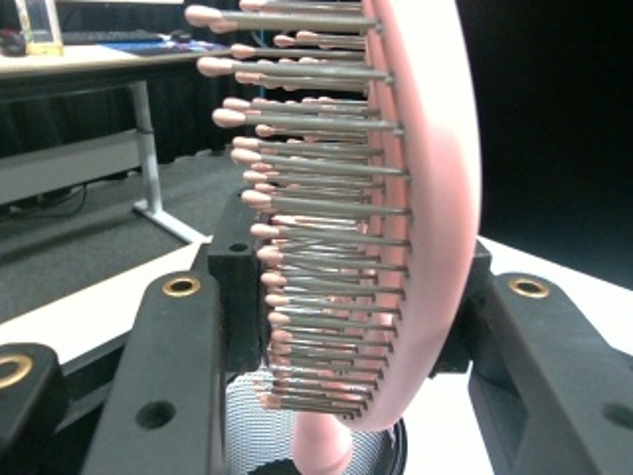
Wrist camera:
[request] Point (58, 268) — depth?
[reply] Depth: 59.7 inches.
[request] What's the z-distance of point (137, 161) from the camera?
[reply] 68.5 inches, roughly.
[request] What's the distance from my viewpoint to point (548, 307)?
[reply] Maybe 2.9 inches.
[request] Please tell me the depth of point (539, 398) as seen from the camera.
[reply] About 2.4 inches from the camera.
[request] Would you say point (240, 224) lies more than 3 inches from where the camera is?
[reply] Yes
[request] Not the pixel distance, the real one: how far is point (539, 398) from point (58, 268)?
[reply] Approximately 68.8 inches.
